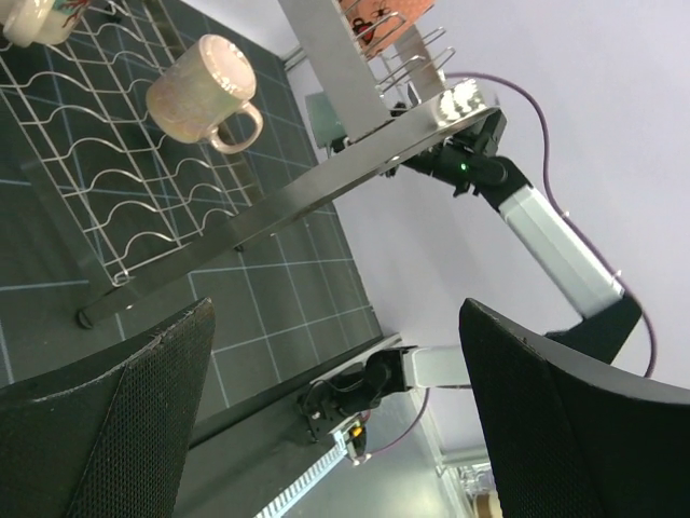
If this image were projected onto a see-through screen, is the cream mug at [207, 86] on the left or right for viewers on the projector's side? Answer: Left.
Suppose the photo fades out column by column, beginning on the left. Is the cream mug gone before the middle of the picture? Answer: Yes.
